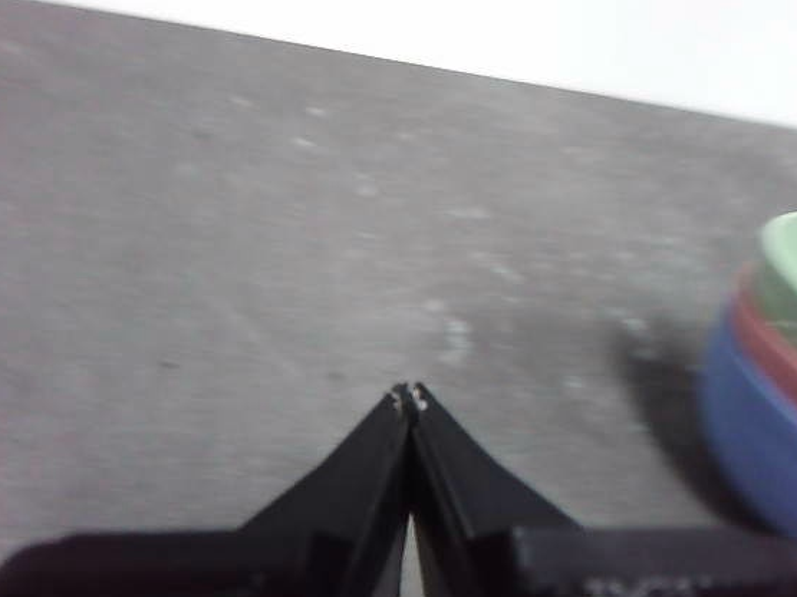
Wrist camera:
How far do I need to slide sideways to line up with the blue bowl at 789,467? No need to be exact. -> 14 cm to the right
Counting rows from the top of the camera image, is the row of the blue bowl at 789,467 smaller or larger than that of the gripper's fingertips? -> larger
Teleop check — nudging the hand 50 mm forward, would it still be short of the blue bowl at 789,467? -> yes
